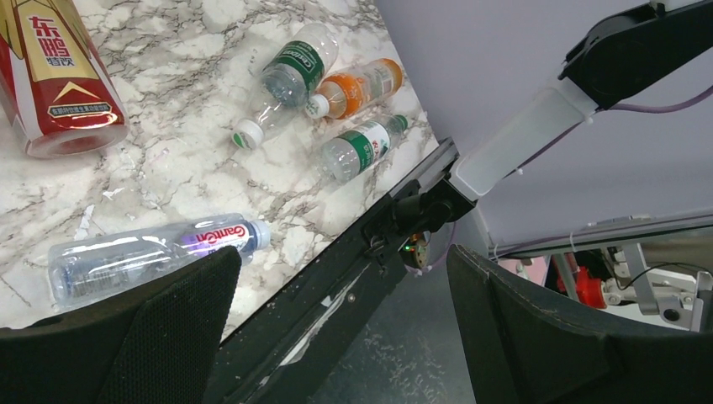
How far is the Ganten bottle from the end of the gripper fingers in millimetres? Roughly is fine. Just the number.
240
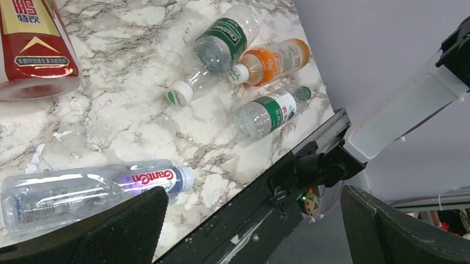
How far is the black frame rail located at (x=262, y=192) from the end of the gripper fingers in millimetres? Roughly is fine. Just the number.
394
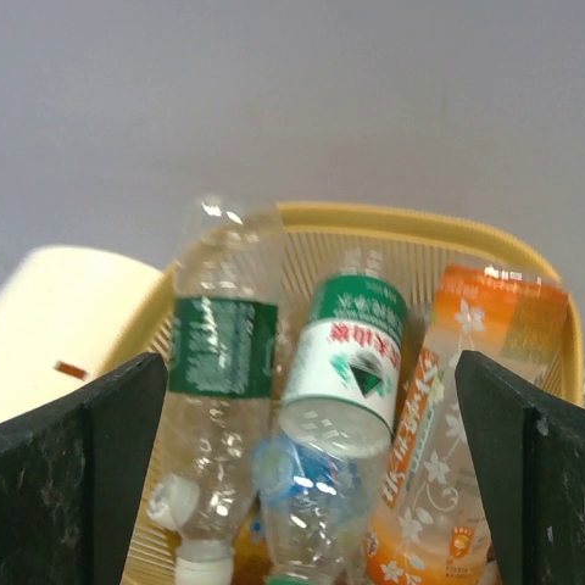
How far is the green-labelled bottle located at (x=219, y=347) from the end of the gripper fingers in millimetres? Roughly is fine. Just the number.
147
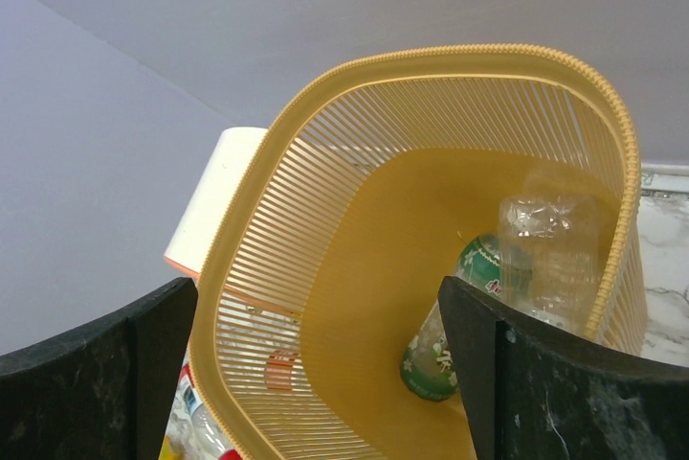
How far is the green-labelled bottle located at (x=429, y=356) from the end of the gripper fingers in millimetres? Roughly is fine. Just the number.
289
